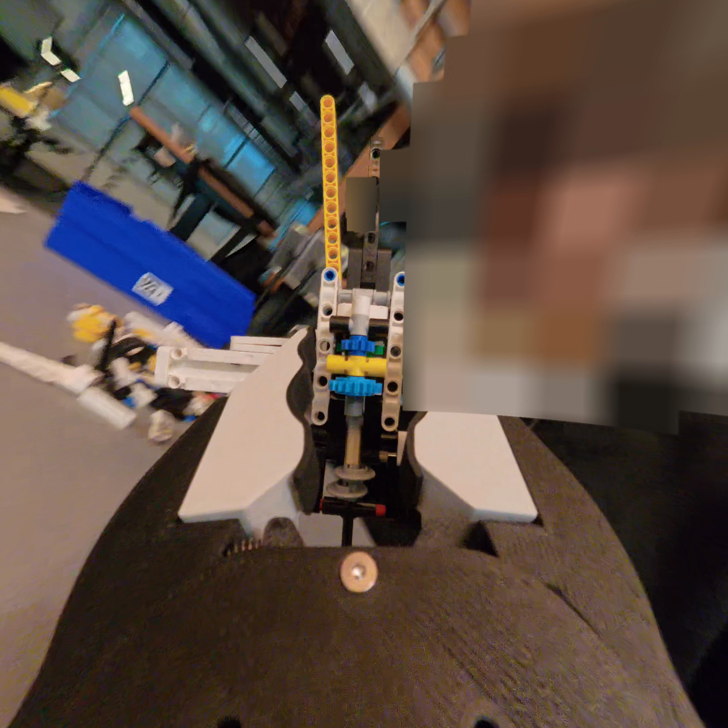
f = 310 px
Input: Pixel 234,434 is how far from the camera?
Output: 8.0 centimetres
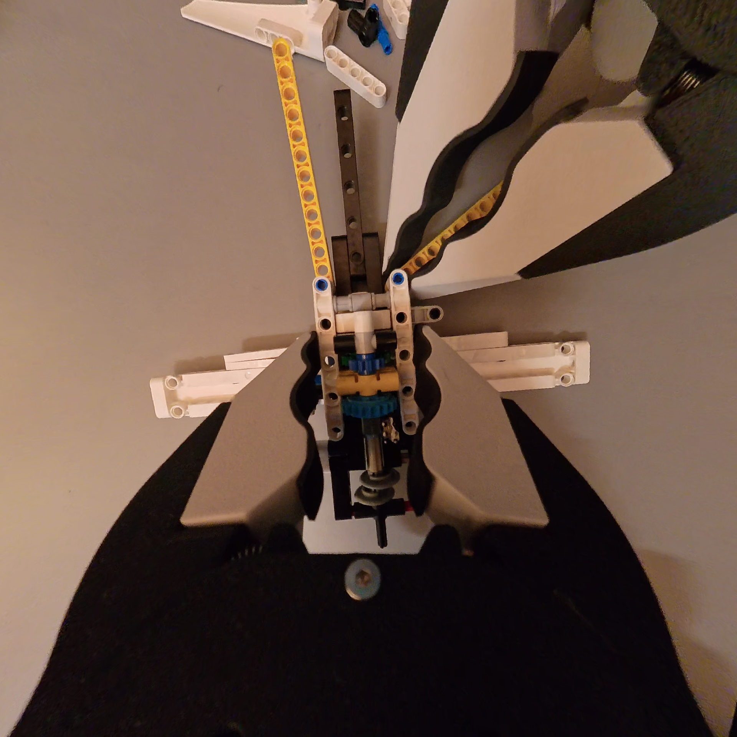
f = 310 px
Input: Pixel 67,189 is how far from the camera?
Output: 18.0 centimetres
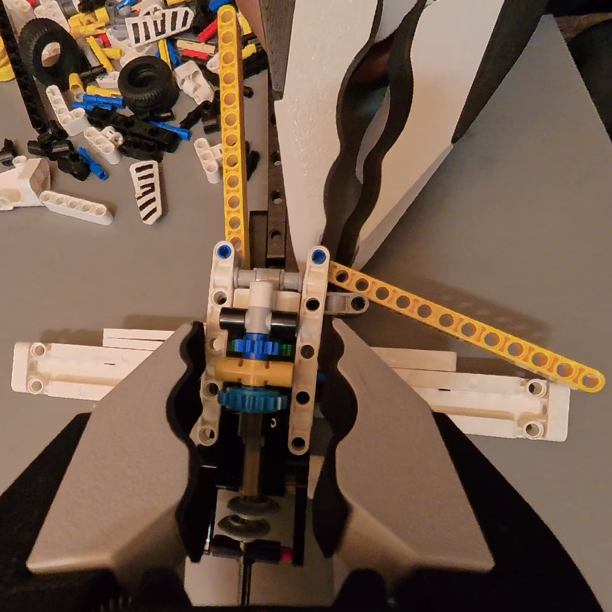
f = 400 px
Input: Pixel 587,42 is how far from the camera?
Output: 30.3 centimetres
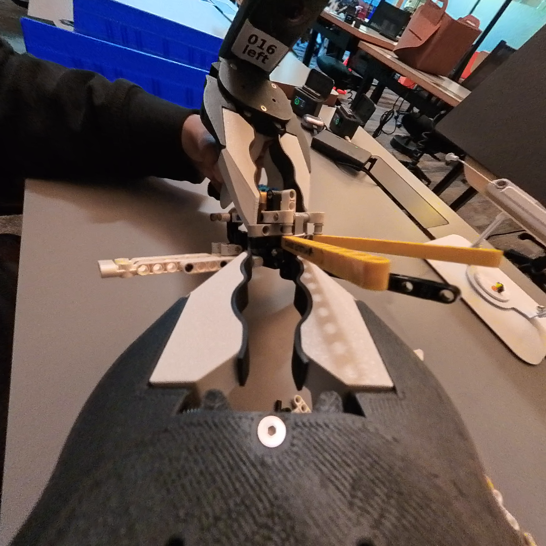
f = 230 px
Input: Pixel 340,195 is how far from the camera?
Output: 44.0 centimetres
